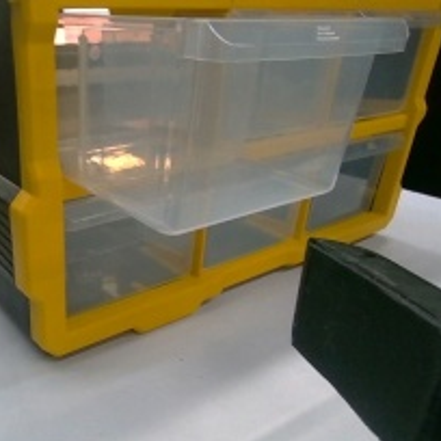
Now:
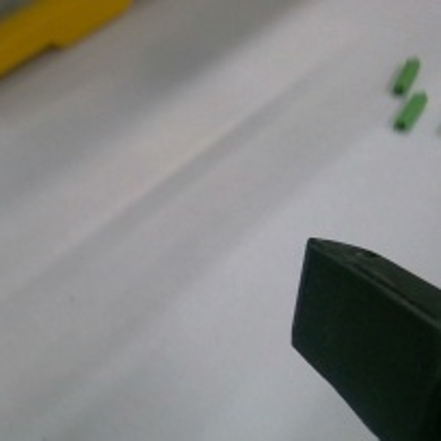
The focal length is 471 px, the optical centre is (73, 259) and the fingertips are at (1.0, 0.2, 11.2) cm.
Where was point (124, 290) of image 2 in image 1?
out of view
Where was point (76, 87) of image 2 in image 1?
[149, 366]
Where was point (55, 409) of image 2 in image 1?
out of view
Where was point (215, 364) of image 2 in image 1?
out of view
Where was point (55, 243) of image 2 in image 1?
out of view
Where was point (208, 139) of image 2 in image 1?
[262, 429]
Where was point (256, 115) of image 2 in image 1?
[306, 415]
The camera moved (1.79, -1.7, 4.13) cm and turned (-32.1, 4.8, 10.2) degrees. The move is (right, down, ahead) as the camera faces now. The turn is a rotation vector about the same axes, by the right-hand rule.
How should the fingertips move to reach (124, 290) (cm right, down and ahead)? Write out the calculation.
In image 1: out of view, so can't triangulate
Estimated depth ≈ 18.3 cm
Right of the camera = (x − centre x) × depth / focal length = (124 − 73) × 18.3 / 471 = 2.0 cm
Down from the camera = (y − centre y) × depth / focal length = (290 − 259) × 18.3 / 471 = 1.2 cm
Offset = (right, down, depth) − fingertips = (2.0, 1.2, 18.3) − (1.0, 0.2, 11.2) = (1.0, 1.0, 7.1) cm
Between the fingers? no
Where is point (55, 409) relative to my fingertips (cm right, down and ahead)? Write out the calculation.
In image 1: out of view, so can't triangulate
Estimated depth ≈ 16.2 cm
Right of the camera = (x − centre x) × depth / focal length = (55 − 73) × 16.2 / 471 = -0.6 cm
Down from the camera = (y − centre y) × depth / focal length = (409 − 259) × 16.2 / 471 = 5.2 cm
Offset = (right, down, depth) − fingertips = (-0.6, 5.2, 16.2) − (1.0, 0.2, 11.2) = (-1.6, 5.0, 5.0) cm
Between the fingers? no
